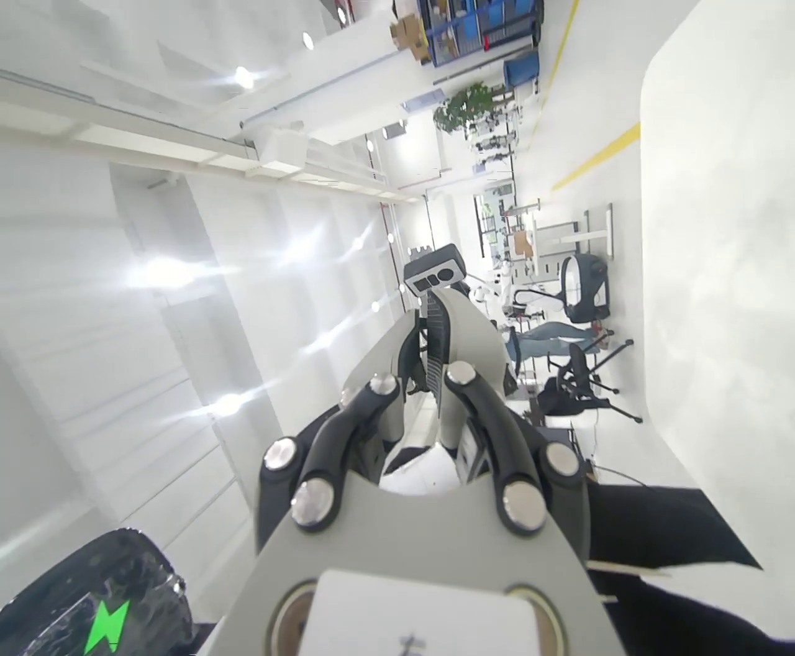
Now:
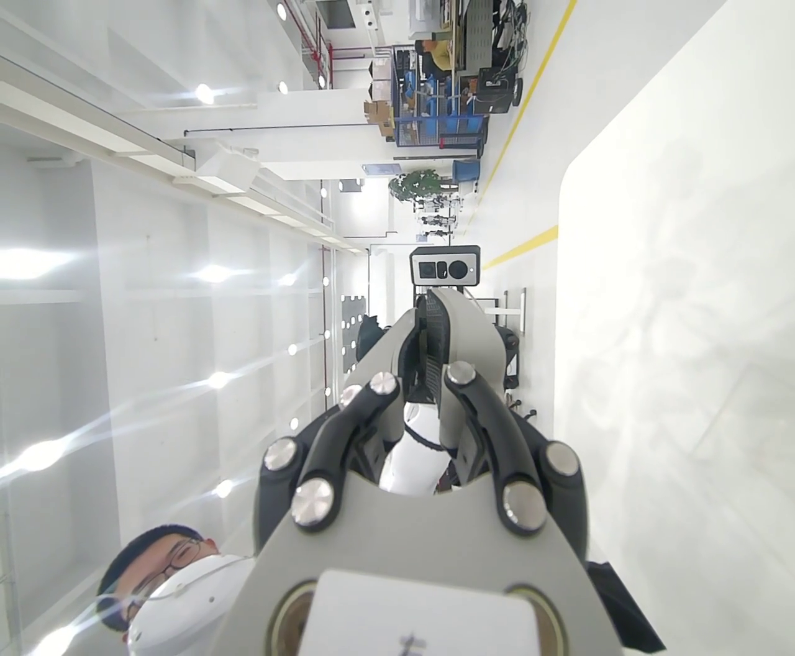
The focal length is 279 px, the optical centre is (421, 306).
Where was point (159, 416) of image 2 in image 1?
[292, 371]
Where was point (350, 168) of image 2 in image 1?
[390, 111]
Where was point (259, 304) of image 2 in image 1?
[339, 271]
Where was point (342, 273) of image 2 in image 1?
[404, 226]
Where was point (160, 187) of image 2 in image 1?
[239, 185]
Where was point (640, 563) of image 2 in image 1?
[737, 499]
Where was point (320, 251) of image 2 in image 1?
[380, 209]
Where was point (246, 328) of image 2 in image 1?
[334, 294]
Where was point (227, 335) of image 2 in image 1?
[321, 302]
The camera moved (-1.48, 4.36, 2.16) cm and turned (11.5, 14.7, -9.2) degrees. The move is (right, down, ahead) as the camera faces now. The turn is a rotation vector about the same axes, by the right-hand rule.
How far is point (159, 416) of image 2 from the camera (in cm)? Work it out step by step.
Match in image 1: (292, 371)
Lens distortion: small
Without the rotation = (292, 371) rotated by (-11.5, -14.7, 9.2) degrees = (159, 418)
Disparity in y = 418 - 416 = 2 px, too small to triangulate
Estimated depth ~ 366.2 cm
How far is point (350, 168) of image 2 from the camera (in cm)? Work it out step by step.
Match in image 1: (390, 111)
Lens distortion: small
Without the rotation = (390, 111) rotated by (-11.5, -14.7, 9.2) degrees = (348, 171)
Disparity in y = 171 - 168 = 3 px, too small to triangulate
Estimated depth ~ 531.2 cm
